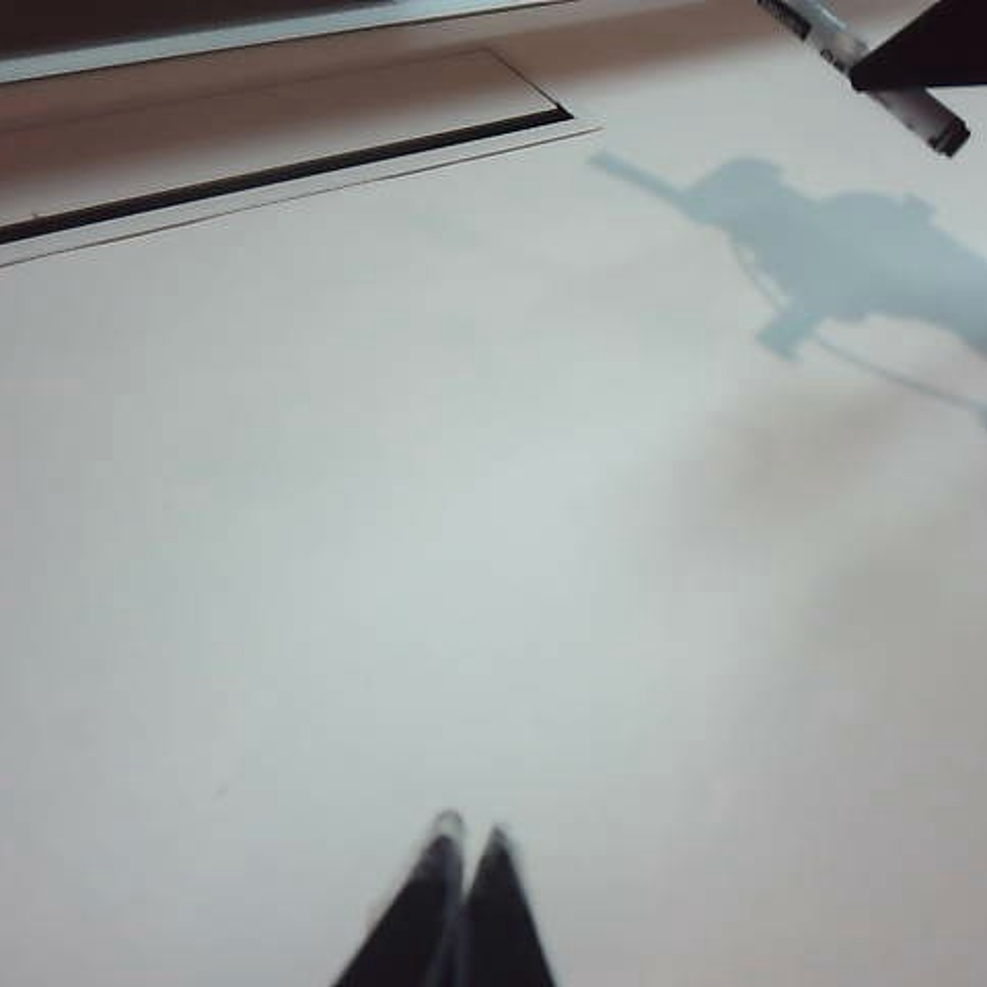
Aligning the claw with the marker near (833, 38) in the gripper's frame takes 123 millimeters to the right and 56 millimeters up.
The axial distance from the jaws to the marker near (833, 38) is 381 millimeters.
